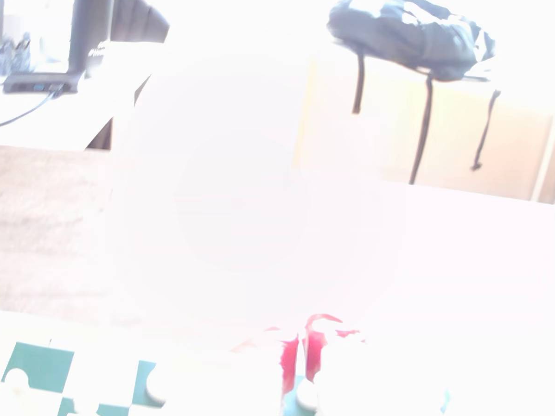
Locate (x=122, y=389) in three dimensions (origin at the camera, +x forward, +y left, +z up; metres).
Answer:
(0.278, 0.081, -0.095)

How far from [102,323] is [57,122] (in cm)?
25.0

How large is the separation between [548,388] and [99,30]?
0.492 metres

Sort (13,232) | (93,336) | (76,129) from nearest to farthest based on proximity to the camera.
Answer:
1. (93,336)
2. (13,232)
3. (76,129)

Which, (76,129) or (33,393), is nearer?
(33,393)

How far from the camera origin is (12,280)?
0.330 metres

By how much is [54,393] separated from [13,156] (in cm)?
29.5

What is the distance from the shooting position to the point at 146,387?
0.926ft

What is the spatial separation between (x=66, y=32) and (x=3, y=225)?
274mm

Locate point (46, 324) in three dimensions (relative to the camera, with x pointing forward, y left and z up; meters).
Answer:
(0.308, 0.135, -0.068)

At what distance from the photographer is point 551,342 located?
13.78 inches

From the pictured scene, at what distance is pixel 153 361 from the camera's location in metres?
0.295

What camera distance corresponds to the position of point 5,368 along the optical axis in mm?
268

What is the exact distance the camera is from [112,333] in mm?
313

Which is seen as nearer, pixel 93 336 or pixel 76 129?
pixel 93 336

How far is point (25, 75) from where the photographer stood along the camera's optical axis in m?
0.512

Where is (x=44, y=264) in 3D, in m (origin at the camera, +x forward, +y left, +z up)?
(0.352, 0.153, -0.037)

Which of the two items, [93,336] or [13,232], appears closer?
[93,336]

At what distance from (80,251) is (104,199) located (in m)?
0.077

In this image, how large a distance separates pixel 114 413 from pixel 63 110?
35.1 centimetres

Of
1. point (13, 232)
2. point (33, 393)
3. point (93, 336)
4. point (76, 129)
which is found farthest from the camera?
point (76, 129)

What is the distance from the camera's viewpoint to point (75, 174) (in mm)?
469

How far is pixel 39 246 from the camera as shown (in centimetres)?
36.7
